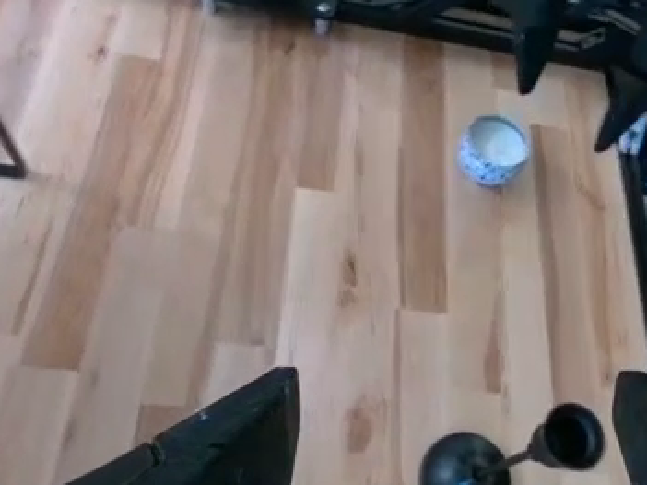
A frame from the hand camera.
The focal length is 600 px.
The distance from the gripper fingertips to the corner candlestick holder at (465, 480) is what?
329mm
